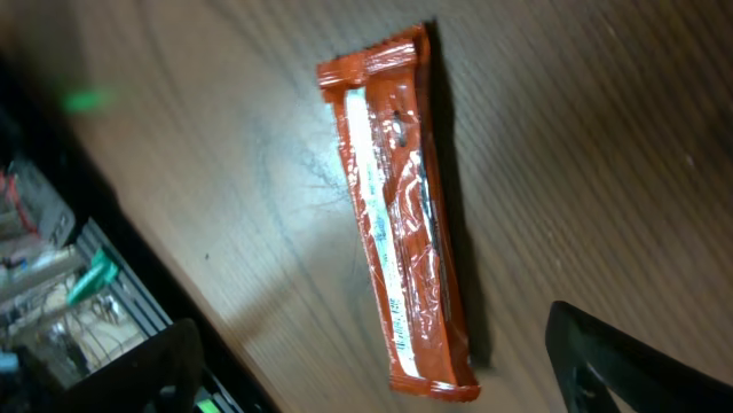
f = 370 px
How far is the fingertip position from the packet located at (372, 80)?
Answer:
99 mm
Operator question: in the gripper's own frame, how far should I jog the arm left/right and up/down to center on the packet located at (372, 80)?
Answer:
right by 3 mm, then up by 55 mm
